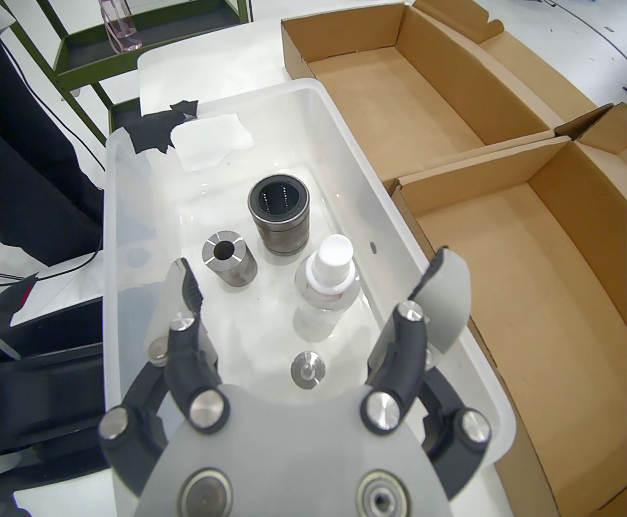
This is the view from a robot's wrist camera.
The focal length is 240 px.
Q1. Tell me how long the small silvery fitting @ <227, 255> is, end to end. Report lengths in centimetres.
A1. Roughly 6 cm

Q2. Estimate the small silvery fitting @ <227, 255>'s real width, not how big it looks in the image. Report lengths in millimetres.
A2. Roughly 35 mm

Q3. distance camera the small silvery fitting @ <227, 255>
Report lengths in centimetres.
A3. Roughly 21 cm

